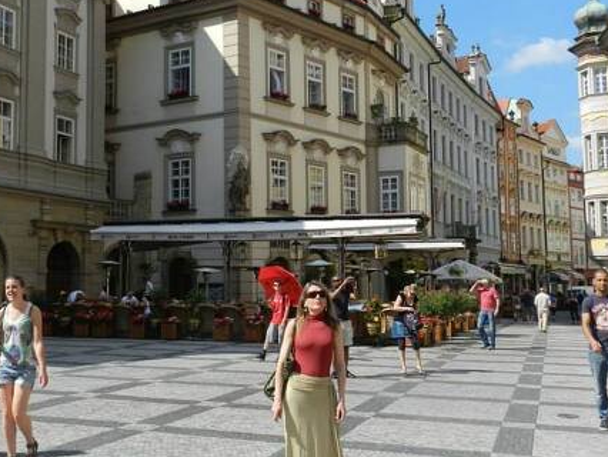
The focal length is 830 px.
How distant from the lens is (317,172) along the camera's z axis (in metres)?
36.6

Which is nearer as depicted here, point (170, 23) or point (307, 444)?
point (307, 444)

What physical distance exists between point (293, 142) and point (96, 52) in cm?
895

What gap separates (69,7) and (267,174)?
10115 millimetres

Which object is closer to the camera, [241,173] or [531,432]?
[531,432]

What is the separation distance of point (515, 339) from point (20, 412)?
2152 cm

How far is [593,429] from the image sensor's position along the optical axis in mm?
9666

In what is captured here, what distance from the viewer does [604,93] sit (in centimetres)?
4317

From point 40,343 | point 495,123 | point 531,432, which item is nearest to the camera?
point 40,343

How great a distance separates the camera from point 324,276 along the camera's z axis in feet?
114

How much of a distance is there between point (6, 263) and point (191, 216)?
343 inches

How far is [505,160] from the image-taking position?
71257mm

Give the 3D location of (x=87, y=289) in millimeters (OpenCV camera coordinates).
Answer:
(-7901, 2217, 30183)

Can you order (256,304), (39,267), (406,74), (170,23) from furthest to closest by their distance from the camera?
(406,74) → (170,23) → (39,267) → (256,304)

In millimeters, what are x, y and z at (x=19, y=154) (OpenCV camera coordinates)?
(-9601, -2474, 27568)

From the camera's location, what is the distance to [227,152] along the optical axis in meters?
32.8

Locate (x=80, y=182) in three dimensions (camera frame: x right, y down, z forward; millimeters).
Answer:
(-8278, -1717, 30463)

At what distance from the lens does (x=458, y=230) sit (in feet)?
167

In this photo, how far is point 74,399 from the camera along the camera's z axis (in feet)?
37.1

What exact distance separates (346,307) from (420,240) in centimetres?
2192

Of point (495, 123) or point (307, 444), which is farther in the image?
point (495, 123)

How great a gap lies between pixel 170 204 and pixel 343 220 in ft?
37.9

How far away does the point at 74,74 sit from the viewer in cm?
3073
